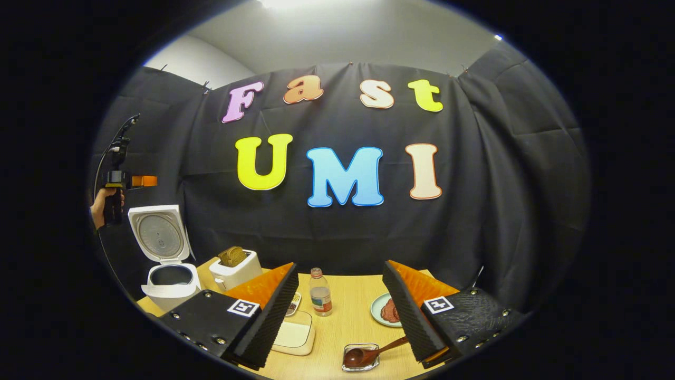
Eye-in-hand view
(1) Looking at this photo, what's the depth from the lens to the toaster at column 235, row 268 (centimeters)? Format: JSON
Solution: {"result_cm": 44.9}
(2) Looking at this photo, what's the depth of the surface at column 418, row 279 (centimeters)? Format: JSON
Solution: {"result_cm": 10.1}
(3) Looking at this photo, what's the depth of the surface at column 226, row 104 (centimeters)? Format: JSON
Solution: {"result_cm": 72.2}
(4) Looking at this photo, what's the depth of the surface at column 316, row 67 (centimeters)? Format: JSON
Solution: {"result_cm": 79.5}
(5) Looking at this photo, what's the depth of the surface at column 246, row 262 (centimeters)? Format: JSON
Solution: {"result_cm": 50.2}
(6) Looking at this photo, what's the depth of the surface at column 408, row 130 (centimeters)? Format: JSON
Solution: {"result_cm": 74.9}
